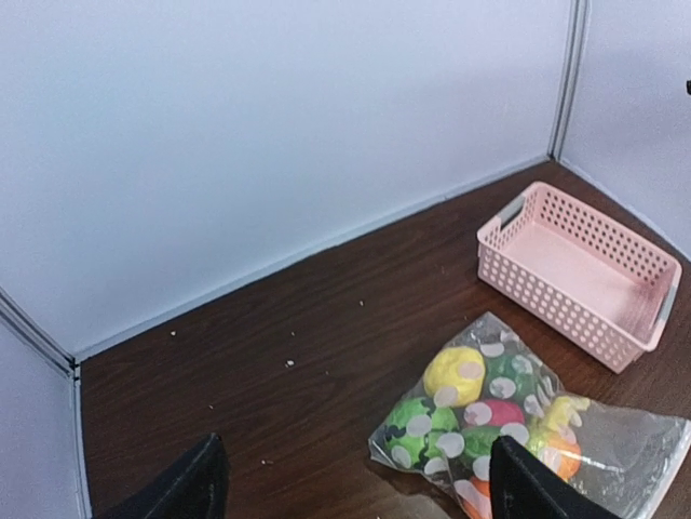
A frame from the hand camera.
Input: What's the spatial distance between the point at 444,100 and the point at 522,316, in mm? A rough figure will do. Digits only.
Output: 385
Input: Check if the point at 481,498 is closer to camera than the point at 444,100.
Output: yes
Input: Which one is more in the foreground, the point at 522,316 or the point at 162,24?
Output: point at 162,24
